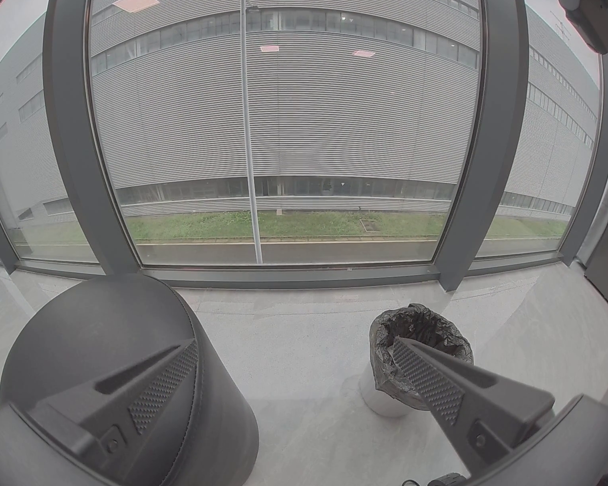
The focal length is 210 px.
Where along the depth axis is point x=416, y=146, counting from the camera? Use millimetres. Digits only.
643
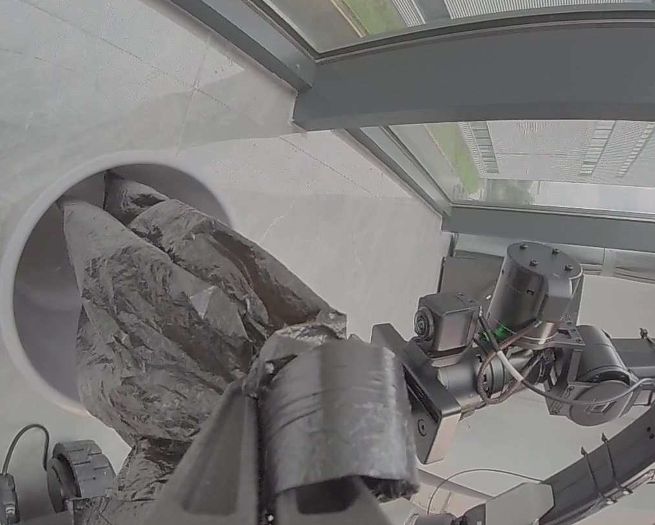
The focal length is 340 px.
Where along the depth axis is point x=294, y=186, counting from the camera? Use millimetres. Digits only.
767
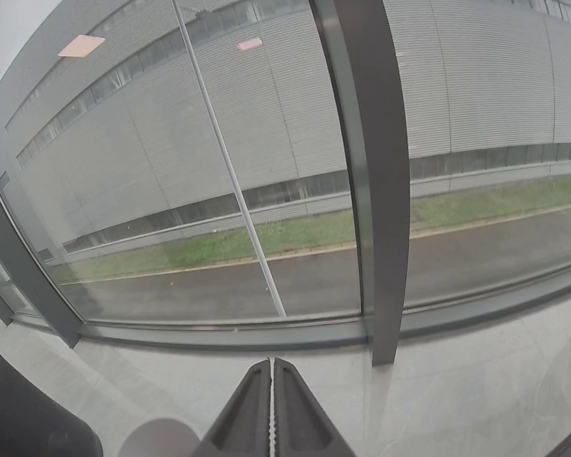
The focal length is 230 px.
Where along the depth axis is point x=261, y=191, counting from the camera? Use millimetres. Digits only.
547
